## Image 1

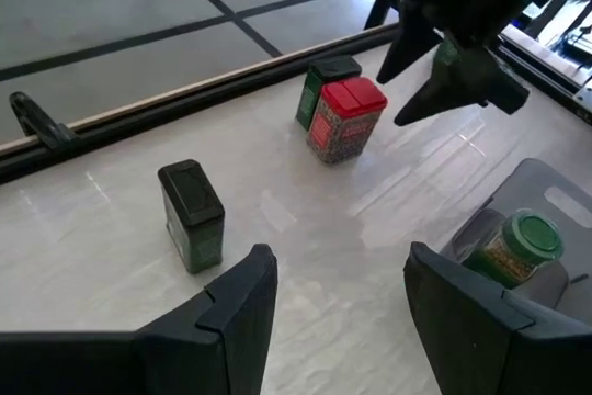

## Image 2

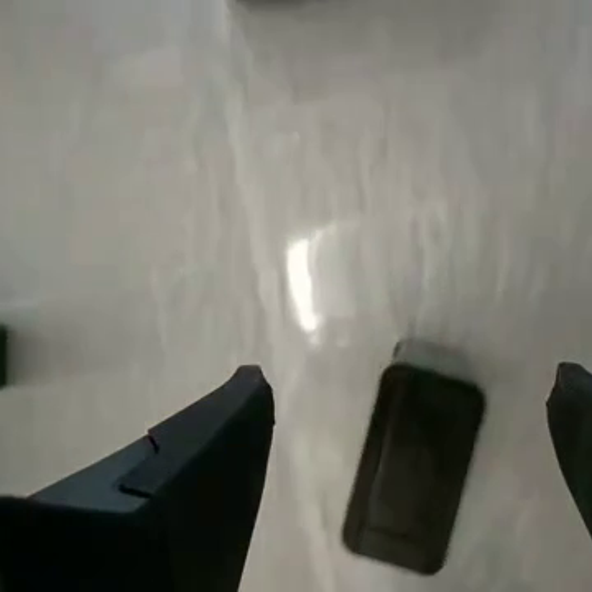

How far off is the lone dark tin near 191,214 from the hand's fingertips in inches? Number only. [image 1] 6.5
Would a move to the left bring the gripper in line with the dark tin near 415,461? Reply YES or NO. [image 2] NO.
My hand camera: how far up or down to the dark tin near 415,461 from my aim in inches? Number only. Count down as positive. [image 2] 2.8
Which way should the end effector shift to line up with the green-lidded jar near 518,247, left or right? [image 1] right
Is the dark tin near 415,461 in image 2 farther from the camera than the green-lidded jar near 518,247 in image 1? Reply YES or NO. NO.
